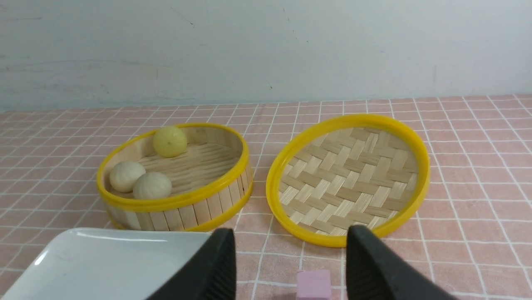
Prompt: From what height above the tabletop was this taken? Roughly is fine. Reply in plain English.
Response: The camera is 14 in above the tabletop.

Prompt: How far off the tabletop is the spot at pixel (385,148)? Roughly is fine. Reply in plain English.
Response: Measured up from the tabletop, the spot at pixel (385,148) is at 2 in.

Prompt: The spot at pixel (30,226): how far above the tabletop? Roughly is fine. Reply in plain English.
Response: Measured up from the tabletop, the spot at pixel (30,226) is at 0 in.

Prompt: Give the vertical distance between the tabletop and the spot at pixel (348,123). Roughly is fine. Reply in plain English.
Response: Measured up from the tabletop, the spot at pixel (348,123) is at 3 in.

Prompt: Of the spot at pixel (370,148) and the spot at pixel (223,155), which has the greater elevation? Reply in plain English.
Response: Of the spot at pixel (370,148) and the spot at pixel (223,155), the spot at pixel (370,148) is higher.

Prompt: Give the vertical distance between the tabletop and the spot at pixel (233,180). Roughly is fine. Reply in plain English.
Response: The spot at pixel (233,180) is 2 in above the tabletop.

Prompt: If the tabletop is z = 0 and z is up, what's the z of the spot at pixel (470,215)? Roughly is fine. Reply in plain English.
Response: Measured up from the tabletop, the spot at pixel (470,215) is at 0 in.

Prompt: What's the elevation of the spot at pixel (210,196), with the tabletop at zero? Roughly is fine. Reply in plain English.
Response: Measured up from the tabletop, the spot at pixel (210,196) is at 2 in.

